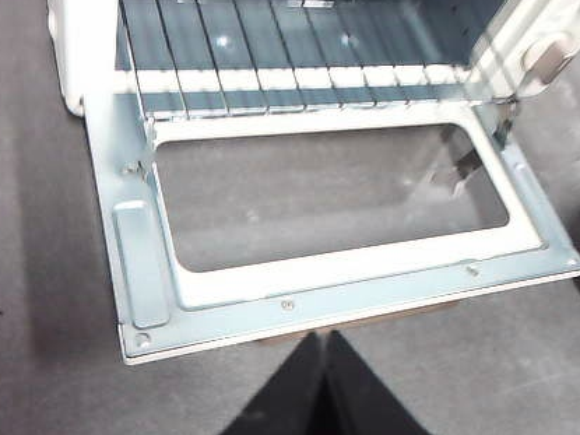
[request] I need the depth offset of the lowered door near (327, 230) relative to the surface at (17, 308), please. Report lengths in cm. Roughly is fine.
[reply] Just about 8 cm.
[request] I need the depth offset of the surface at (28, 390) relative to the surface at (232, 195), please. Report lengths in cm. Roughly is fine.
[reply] Just about -9 cm.
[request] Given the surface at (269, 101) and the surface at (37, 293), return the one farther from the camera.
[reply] Probably the surface at (269, 101).
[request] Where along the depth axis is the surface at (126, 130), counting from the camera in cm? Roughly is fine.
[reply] 37 cm from the camera.
